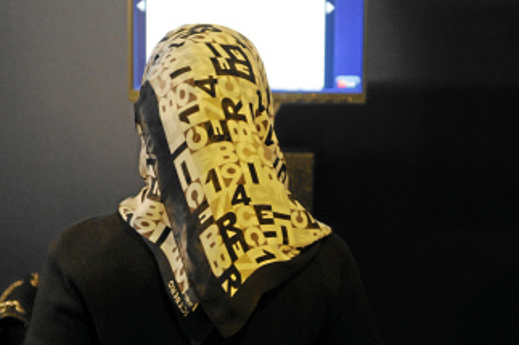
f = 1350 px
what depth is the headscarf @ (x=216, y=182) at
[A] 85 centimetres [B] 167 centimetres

B

